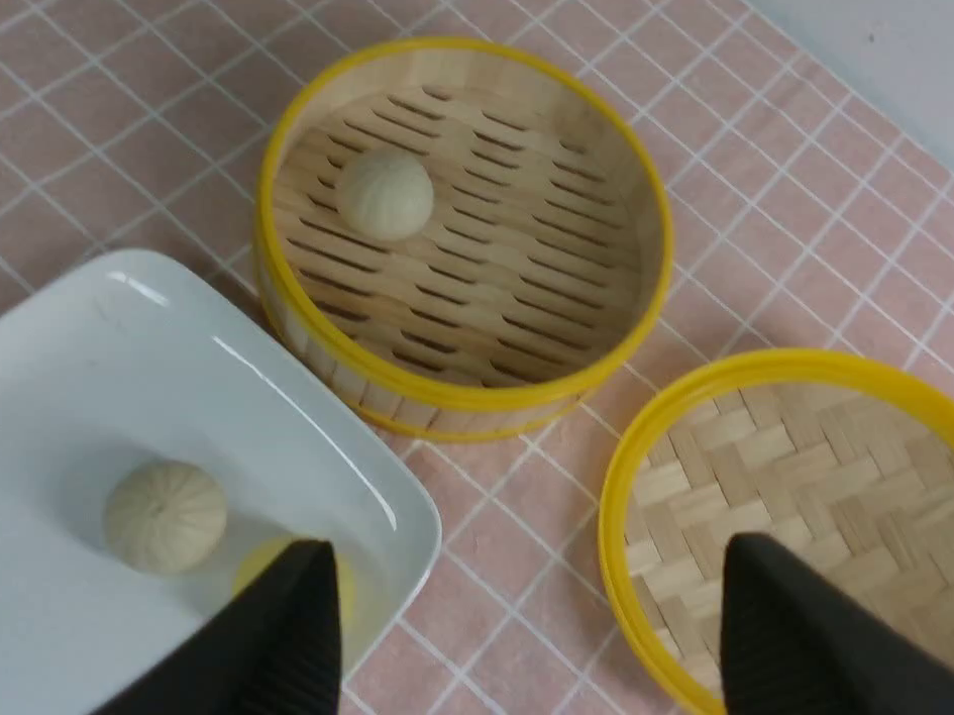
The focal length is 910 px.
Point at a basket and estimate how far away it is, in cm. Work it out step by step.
Position in the image: (463, 324)
Edge pixels: (307, 85), (601, 380)
Size in pixels = √((601 - 307)² + (380 - 85)²) = 416 px
Actual size ≈ 21.6 cm
Distance from the camera = focal length · actual size / size in pixels = 910 · 21.6 / 416 = 47.2 cm
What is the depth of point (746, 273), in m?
0.59
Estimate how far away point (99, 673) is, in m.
0.41
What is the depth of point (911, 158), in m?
0.66
